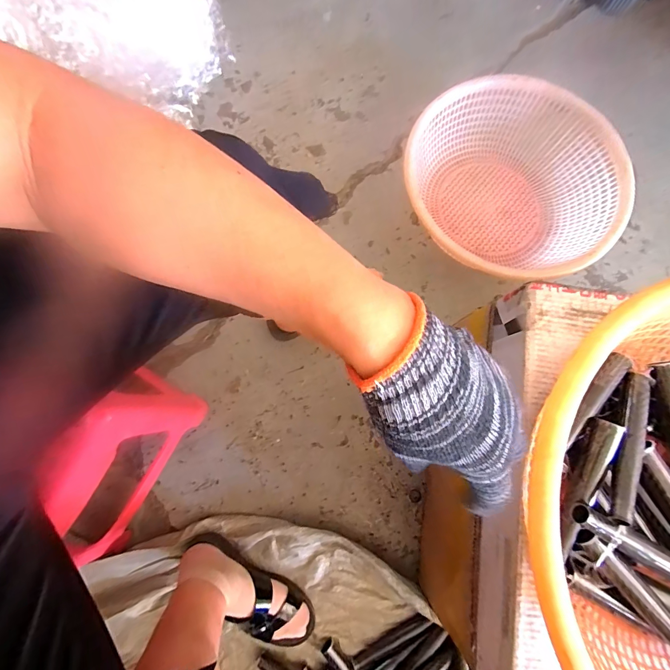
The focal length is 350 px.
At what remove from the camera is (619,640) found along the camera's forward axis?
333 millimetres

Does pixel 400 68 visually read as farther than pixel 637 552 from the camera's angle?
Yes

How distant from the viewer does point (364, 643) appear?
584 mm

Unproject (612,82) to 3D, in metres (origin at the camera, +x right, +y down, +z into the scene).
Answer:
(0.648, -0.591, 0.820)

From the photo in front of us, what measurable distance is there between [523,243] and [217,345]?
660 millimetres

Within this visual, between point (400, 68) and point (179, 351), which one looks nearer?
point (179, 351)

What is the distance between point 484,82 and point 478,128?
0.300 ft

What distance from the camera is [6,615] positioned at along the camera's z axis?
27.9 centimetres

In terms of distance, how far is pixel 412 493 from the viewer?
24.97 inches

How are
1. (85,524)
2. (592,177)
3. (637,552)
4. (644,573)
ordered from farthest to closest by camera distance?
1. (592,177)
2. (85,524)
3. (644,573)
4. (637,552)

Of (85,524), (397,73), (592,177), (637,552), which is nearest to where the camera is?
(637,552)

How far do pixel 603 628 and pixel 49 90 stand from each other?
578 millimetres

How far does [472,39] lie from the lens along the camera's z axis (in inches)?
32.97

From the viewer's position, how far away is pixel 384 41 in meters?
0.829

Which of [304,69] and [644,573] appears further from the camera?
[304,69]

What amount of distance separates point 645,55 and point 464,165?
0.535m

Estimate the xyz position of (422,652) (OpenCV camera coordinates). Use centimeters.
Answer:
(14.0, 50.7, 56.1)

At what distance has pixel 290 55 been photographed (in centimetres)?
82.2

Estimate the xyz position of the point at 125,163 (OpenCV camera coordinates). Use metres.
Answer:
(-0.094, -0.077, 0.158)

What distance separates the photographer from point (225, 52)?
2.541 feet

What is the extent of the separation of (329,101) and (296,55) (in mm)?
148

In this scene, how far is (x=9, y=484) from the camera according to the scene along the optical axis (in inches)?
12.41

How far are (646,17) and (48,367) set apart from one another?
140.5 centimetres
